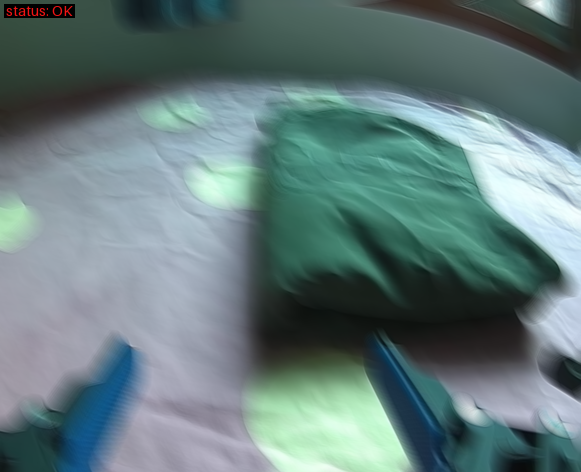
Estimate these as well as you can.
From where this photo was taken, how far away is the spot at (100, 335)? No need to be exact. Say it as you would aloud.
Eight inches.
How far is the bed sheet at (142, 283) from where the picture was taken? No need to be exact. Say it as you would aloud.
Ten inches.
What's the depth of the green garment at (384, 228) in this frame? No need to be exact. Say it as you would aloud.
Nine inches.
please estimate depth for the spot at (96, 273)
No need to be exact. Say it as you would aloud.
Ten inches.
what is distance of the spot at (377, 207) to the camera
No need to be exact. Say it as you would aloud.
Ten inches.
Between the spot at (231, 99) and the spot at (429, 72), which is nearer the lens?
The spot at (231, 99).
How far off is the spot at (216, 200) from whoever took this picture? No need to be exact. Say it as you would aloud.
Fourteen inches.
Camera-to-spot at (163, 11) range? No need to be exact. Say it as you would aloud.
Twenty inches.
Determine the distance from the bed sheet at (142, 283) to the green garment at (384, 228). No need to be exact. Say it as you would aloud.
Eight inches.
